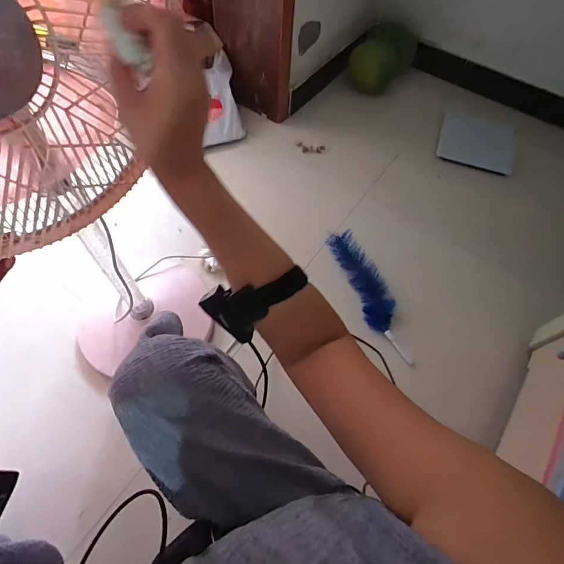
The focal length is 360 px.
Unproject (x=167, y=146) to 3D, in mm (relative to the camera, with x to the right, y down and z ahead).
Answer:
(-96, -114, 303)

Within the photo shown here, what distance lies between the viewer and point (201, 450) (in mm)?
385

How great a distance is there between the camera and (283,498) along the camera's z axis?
1.365 ft

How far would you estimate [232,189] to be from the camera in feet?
4.78

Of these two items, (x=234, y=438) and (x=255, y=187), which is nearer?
(x=234, y=438)

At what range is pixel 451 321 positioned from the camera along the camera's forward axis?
1.40 metres

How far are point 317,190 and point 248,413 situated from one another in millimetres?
1121

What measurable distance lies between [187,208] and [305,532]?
0.28 m

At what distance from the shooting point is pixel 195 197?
0.33m

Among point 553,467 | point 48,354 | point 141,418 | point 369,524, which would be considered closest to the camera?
point 369,524

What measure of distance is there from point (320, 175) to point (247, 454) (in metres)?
1.19

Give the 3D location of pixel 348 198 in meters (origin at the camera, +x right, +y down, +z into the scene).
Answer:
(0.254, -0.318, 1.380)

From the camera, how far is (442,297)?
4.630ft

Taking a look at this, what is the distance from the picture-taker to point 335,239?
1.11m

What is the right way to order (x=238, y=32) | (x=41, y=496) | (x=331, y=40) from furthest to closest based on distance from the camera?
(x=331, y=40), (x=238, y=32), (x=41, y=496)

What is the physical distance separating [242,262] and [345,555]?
24.6 cm

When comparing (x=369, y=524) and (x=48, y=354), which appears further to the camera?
(x=48, y=354)

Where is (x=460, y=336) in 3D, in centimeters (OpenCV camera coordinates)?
(60.8, 18.7, 123.1)

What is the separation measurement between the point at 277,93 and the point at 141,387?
4.188 feet

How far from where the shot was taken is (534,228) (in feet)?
2.55

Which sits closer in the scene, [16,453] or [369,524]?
[369,524]

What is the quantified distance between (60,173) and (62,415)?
0.74 metres

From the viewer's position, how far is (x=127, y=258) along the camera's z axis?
118.7 centimetres
